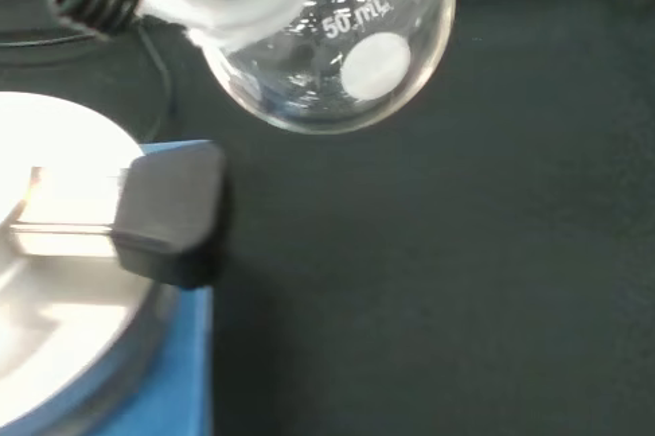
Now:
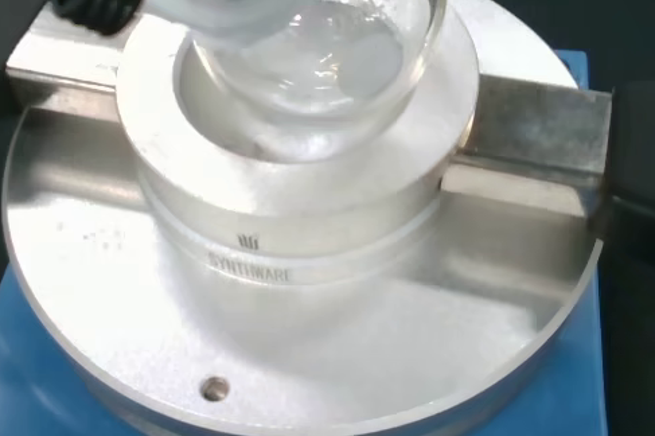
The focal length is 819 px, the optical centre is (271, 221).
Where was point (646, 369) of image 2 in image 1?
[298, 376]
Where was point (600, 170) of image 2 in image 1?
[112, 220]
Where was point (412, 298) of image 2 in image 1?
[8, 337]
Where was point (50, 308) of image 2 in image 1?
out of view
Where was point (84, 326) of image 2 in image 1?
out of view
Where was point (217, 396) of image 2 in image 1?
out of view
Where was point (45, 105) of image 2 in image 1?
out of view
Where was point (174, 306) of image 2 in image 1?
out of view
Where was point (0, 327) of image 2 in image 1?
out of view
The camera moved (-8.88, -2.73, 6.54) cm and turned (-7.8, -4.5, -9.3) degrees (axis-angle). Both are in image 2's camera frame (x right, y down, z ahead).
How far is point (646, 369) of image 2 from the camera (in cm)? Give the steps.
In image 1: (298, 376)
Lens distortion: small
With the camera's turn undone = (298, 376) rotated by (7.8, 4.5, 9.3) degrees = (345, 271)
Disparity in x = 345 − 646 = -301 px
Pixels from centre = 345 − 271 = 74 px
Depth = (focal length × move right − pixels from centre × move ahead) / disparity = (819 × (-8.88) − 74 × 6.54) / (-301) = (-7272.72 − 483.96) / (-301) = -7756.68 / (-301) = 25.8 cm
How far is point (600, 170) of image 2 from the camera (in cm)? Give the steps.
In image 1: (112, 220)
Lens distortion: small
With the camera's turn undone = (112, 220) rotated by (7.8, 4.5, 9.3) degrees = (188, 88)
Disparity in x = 188 − 600 = -412 px
Pixels from centre = 188 − 271 = -83 px
Depth = (focal length × move right − pixels from centre × move ahead) / disparity = (819 × (-8.88) − (-83) × 6.54) / (-412) = (-7272.72 − (-542.82)) / (-412) = -6729.9 / (-412) = 16.3 cm
